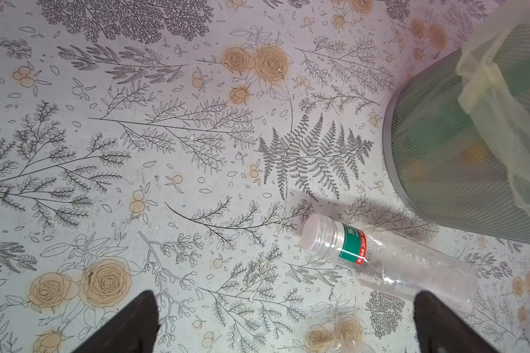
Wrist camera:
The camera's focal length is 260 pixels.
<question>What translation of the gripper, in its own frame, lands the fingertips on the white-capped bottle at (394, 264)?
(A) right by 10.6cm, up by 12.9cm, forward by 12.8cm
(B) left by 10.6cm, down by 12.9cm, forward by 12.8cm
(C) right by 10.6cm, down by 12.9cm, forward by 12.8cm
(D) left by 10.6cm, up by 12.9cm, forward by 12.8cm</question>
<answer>(C) right by 10.6cm, down by 12.9cm, forward by 12.8cm</answer>
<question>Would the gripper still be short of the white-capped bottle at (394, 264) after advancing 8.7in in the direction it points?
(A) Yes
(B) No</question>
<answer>(B) No</answer>
